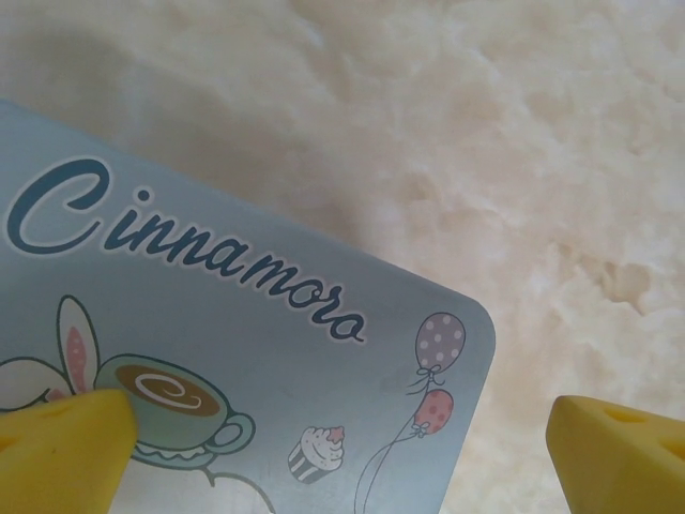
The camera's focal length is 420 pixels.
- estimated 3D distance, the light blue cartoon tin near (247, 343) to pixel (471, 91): 7 in
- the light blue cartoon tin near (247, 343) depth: 4 in
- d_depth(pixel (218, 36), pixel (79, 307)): 3 in
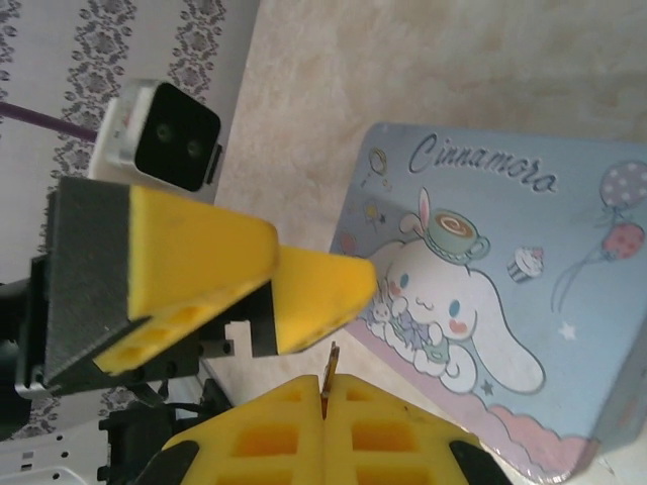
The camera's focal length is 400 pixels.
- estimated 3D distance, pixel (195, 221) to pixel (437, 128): 6 in
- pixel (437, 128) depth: 8 in
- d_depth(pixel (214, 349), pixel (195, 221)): 4 in
